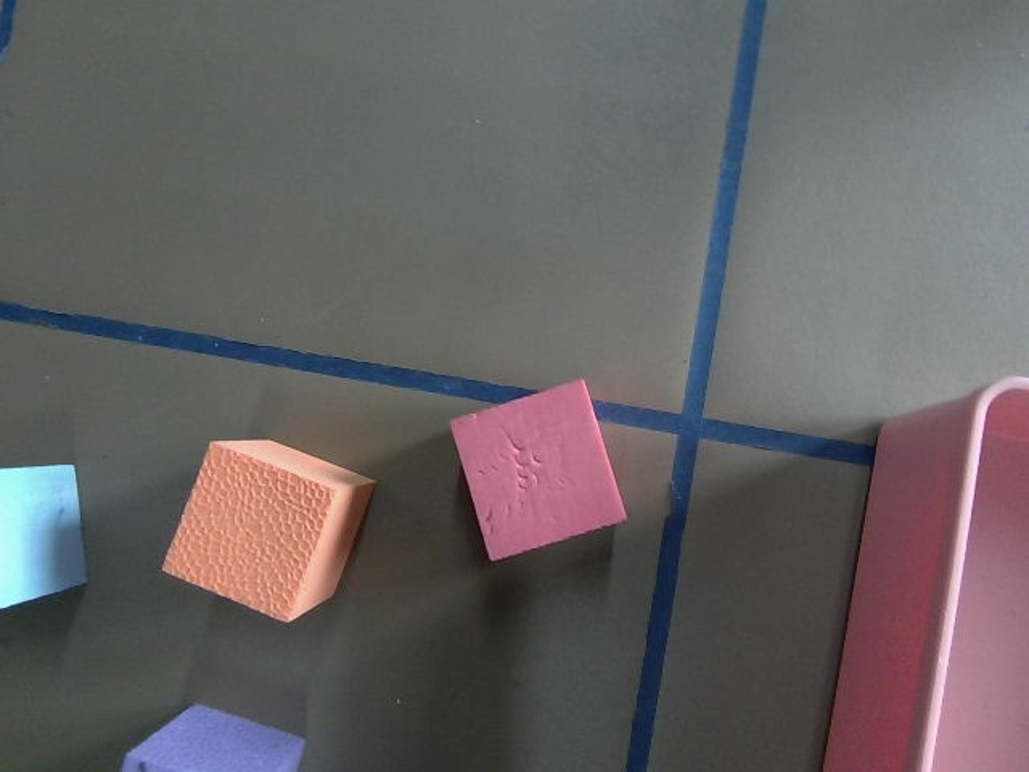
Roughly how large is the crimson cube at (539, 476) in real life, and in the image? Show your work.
Real span: about 6.2 cm
Endpoints: (515, 399), (560, 541)
Span in the image = sqrt((560 - 515)^2 + (541 - 399)^2) = 149 px
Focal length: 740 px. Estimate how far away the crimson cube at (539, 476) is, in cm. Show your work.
Depth = focal length * real span / span in the image = 740 * 6.2 / 149 = 30.8 cm
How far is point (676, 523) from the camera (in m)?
0.360
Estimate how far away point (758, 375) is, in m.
0.362
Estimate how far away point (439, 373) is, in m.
0.375
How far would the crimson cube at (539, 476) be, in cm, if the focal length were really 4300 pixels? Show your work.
Depth = focal length * real span / span in the image = 4300 * 6.2 / 149 = 178.9 cm
